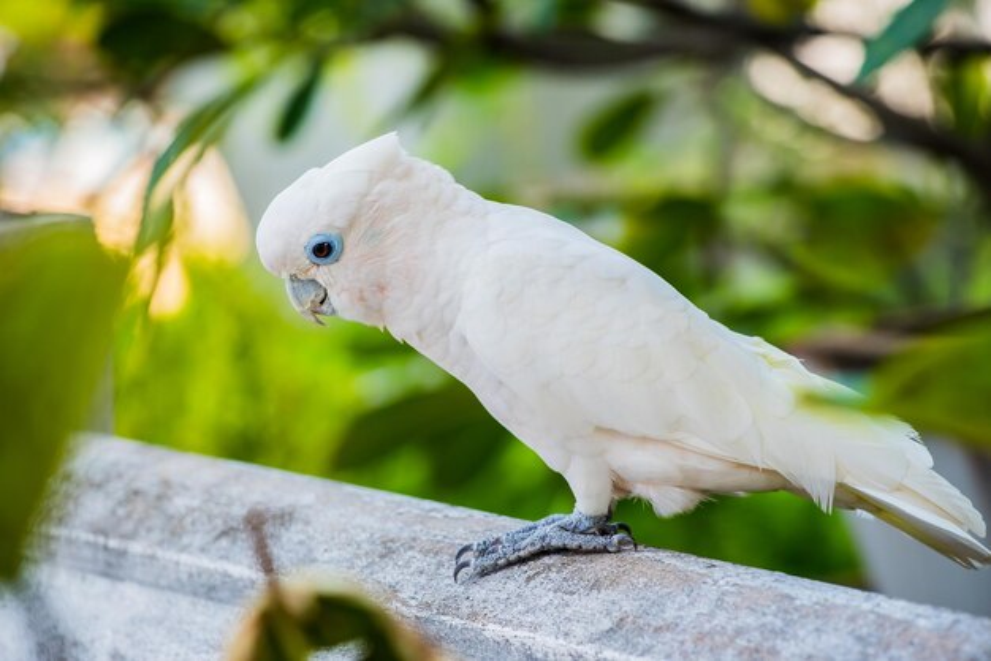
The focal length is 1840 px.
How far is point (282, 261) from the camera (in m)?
0.88
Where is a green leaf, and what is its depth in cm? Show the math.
Position in the image: (173, 155)
Endpoints: (135, 252), (249, 78)
Apparent size = sqrt((249 - 135)^2 + (252 - 78)^2) = 208 px
Physical size: about 9.5 cm
Distance = focal length * physical size / apparent size = 1840 * 9.5 / 208 = 84.0 cm
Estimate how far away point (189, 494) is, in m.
1.04
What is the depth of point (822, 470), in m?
0.84
